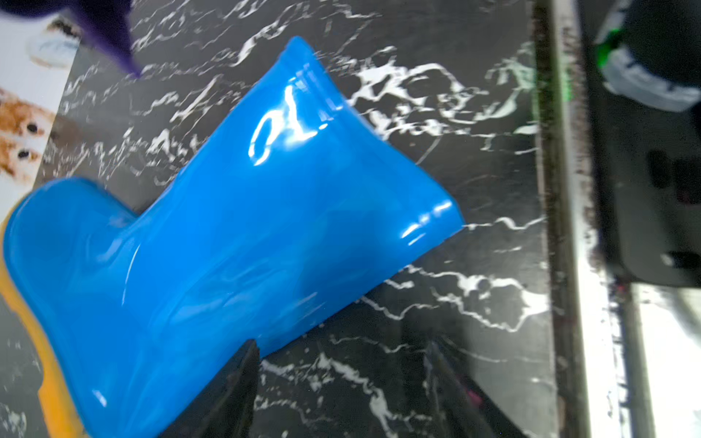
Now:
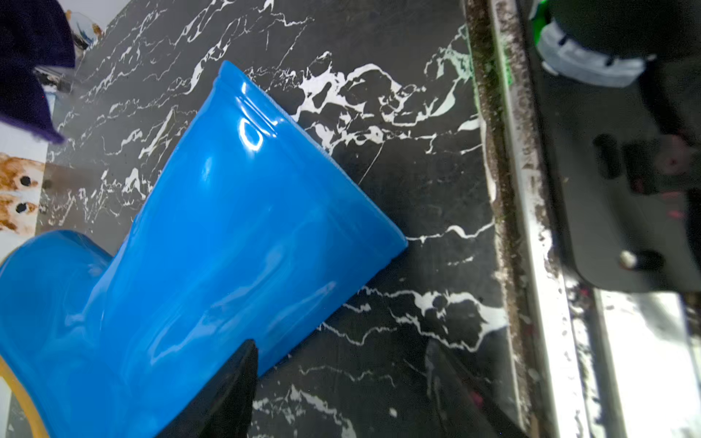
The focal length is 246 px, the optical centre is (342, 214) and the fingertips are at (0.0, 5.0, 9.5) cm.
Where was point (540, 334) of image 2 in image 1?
[577, 322]
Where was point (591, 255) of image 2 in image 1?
[638, 251]
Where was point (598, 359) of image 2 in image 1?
[629, 348]
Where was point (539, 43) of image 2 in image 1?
[605, 65]
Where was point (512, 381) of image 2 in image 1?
[547, 362]
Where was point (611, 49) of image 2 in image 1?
[676, 77]
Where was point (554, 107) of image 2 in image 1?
[612, 122]
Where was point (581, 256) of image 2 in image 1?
[628, 251]
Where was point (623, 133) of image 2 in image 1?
[675, 150]
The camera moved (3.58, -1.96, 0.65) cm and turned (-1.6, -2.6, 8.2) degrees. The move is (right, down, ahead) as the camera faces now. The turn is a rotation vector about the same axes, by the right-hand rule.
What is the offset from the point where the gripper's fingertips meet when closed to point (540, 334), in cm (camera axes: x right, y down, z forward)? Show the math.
Same point in image 1: (577, 322)
Lens distortion: small
With the camera's turn undone = (577, 322) rotated by (1.6, 2.6, -8.2) degrees = (610, 282)
Shift in x = 610 - 540 = 70 px
Pixels from centre = 610 - 342 = 268 px
Depth = (focal length * move right - pixels from centre * move ahead) / shift = (246 * 3.58 - 268 * 0.65) / 70 = (880.68 - 174.2) / 70 = 706.48 / 70 = 10.1 cm
Right of the camera ~ 8.2 cm
Down from the camera ~ 4.7 cm
From the fingertips = (right, down, depth) - fingertips = (8.2, 4.7, 10.1) - (0.0, 5.0, 9.5) = (8.2, -0.3, 0.6) cm
Between the fingers? no
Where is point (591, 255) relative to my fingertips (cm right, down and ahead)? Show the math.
Same point in image 1: (638, 251)
Lens distortion: small
With the camera's turn undone = (638, 251) rotated by (1.6, 2.6, -8.2) degrees = (668, 200)
Shift in x = 668 - 591 = 77 px
Pixels from centre = 668 - 342 = 326 px
Depth = (focal length * move right - pixels from centre * move ahead) / shift = (246 * 3.58 - 326 * 0.65) / 77 = (880.68 - 211.9) / 77 = 668.78 / 77 = 8.7 cm
Right of the camera = (x - centre x) * depth / focal length = (591 - 342) * 8.7 / 246 = 8.8 cm
Down from the camera = (y - centre y) * depth / focal length = (255 - 214) * 8.7 / 246 = 1.4 cm
From the fingertips = (right, down, depth) - fingertips = (8.8, 1.4, 8.7) - (0.0, 5.0, 9.5) = (8.8, -3.6, -0.8) cm
Between the fingers? no
